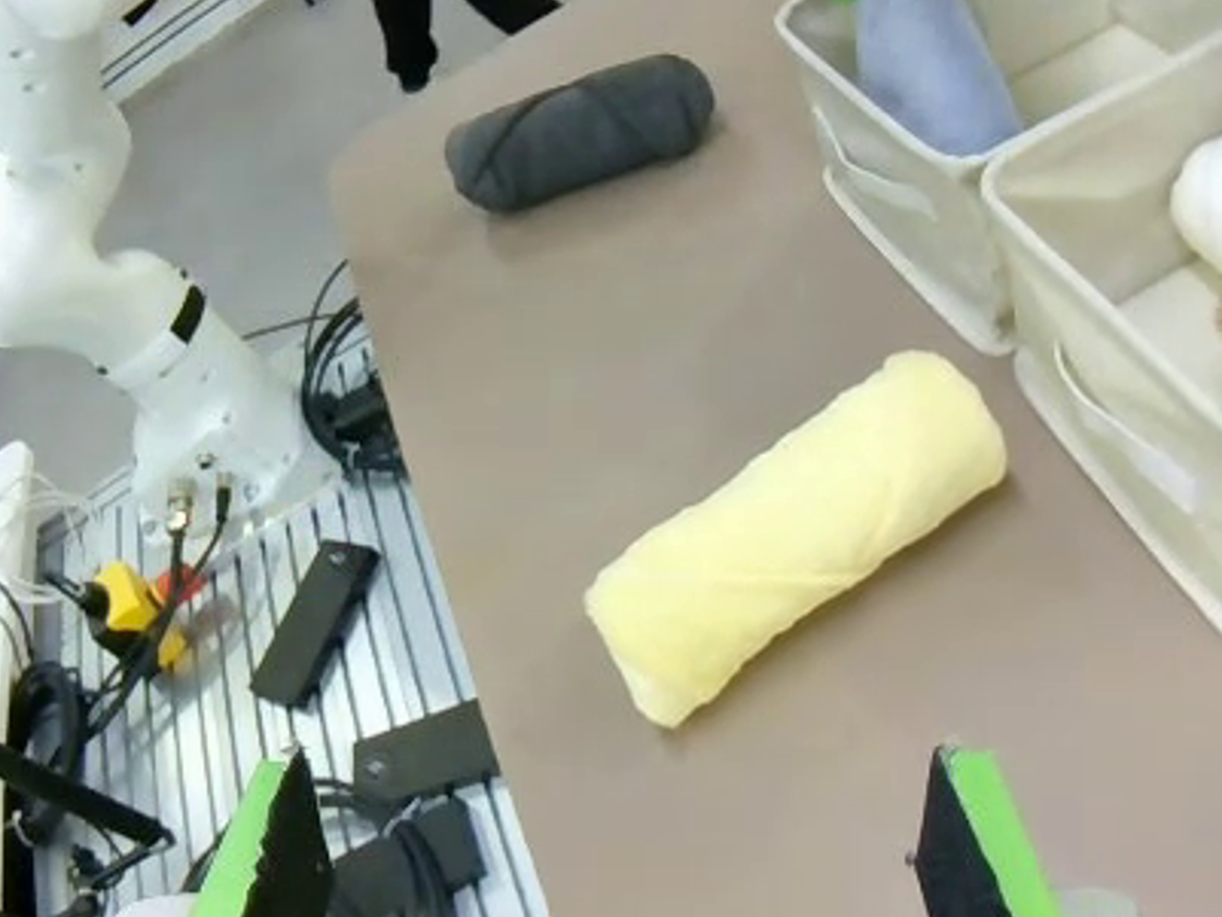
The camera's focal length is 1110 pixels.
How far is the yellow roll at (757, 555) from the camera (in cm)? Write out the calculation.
Actual size ≈ 21.8 cm
Endpoints: (616, 663), (976, 391)
Size in the image = √((976 - 616)² + (663 - 391)²) = 451 px
Distance = focal length · actual size / size in the image = 1110 · 21.8 / 451 = 53.7 cm
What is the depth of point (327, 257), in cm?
266.7
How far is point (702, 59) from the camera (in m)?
0.897
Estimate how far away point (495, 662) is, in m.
0.629
